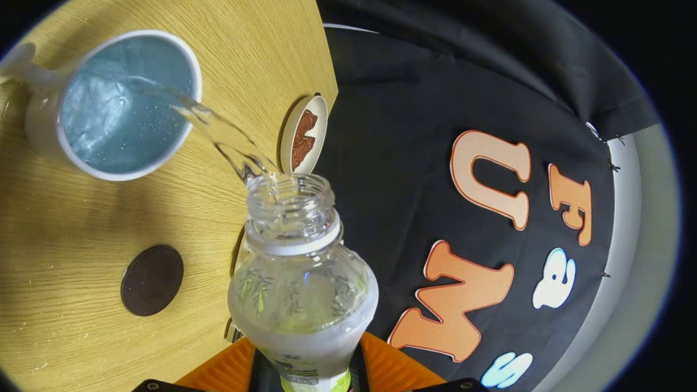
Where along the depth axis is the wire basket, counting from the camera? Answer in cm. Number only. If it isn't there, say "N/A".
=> N/A
Does this frame include the dark round coaster?
=> Yes
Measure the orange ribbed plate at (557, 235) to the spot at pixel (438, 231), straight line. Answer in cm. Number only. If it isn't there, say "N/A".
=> N/A
Of the spot at pixel (351, 296) and the small round white dish, which has the smaller depth? If it isn't there, say "N/A".
=> spot at pixel (351, 296)
